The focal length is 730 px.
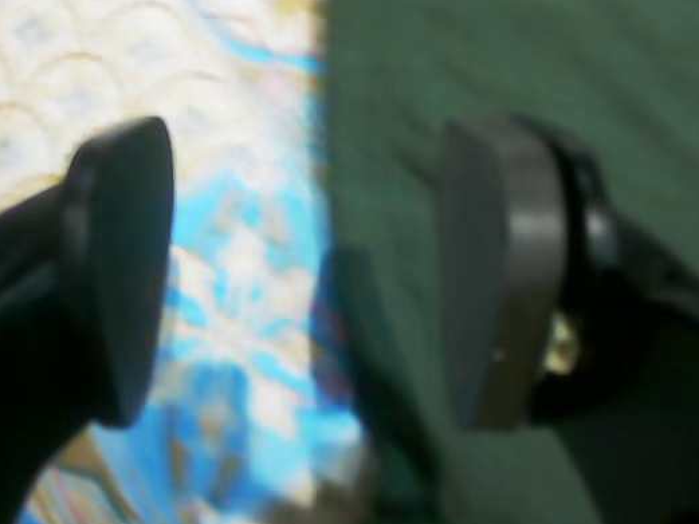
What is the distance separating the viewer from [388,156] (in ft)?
0.75

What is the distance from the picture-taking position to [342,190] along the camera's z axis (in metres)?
0.23

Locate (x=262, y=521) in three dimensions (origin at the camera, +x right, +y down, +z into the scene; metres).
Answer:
(-0.026, 0.077, 0.222)

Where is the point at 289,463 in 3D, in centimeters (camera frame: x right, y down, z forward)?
(-1.8, 6.0, 22.2)

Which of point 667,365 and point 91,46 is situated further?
point 91,46

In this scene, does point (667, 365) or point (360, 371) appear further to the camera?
point (360, 371)

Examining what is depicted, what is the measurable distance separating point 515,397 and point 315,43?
169 mm

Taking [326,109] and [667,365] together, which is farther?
[326,109]

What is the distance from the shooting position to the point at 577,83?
0.23 metres

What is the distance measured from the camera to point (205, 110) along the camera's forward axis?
23.2cm

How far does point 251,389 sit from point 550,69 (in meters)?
0.14

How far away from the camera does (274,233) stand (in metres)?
0.23

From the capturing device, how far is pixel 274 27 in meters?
0.23

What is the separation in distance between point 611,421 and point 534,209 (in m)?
0.03

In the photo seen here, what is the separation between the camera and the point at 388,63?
23.2 cm

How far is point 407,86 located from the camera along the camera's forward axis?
0.23 metres

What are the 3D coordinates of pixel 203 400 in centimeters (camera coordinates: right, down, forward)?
(-4.5, 4.2, 22.5)

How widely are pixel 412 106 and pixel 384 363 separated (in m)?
0.08

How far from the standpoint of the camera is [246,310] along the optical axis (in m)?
0.23

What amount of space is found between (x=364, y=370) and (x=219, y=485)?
0.182 feet

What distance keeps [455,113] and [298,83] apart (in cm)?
5.1
